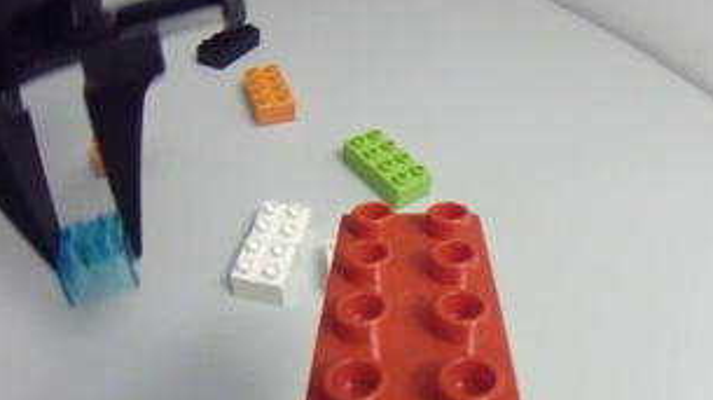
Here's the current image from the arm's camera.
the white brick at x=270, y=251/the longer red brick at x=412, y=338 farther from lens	The white brick
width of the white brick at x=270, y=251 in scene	3 cm
